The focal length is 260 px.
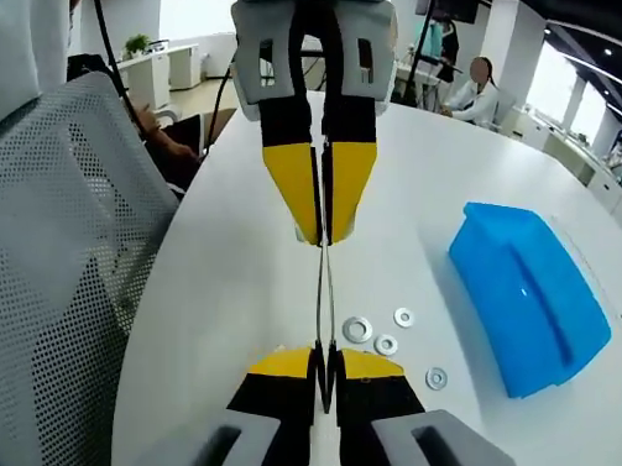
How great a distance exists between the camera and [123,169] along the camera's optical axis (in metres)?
0.180

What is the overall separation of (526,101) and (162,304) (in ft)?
16.328

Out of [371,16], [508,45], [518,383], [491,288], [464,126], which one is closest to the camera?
[371,16]

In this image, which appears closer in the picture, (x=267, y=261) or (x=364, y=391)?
(x=364, y=391)

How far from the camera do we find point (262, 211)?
238 mm

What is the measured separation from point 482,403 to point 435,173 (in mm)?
310

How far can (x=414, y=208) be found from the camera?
27.1 cm

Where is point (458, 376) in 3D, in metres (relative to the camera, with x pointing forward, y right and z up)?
(0.137, 0.098, -0.098)

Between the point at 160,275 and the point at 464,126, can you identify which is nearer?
the point at 160,275

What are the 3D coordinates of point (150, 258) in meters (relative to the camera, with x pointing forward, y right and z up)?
(0.204, -0.146, -0.023)

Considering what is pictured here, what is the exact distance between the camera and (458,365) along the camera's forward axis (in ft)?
0.472

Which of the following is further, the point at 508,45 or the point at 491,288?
the point at 508,45

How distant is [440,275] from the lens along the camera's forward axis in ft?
0.669

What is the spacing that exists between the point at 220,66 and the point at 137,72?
172.0 cm

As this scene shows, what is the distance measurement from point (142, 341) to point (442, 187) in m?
0.362

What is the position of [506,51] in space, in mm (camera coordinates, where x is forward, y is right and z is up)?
(2305, 2799, 2693)

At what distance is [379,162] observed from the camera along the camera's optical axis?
34.1cm

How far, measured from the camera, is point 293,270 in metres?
0.194

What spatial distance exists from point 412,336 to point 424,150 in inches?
13.72

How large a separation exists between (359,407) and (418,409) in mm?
17

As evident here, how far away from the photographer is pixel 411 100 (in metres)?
1.941

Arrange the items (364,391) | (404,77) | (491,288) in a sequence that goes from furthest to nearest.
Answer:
(404,77) → (491,288) → (364,391)

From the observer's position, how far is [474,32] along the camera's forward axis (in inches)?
105.17
